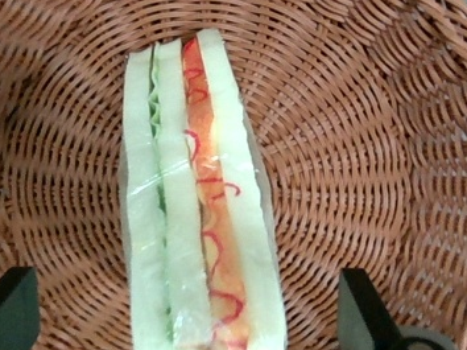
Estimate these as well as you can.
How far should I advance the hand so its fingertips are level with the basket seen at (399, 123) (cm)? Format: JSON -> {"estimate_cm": 11.0}
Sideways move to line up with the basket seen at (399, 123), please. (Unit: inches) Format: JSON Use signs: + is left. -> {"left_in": -4.0}
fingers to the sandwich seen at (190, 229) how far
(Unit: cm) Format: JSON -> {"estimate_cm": 2.2}
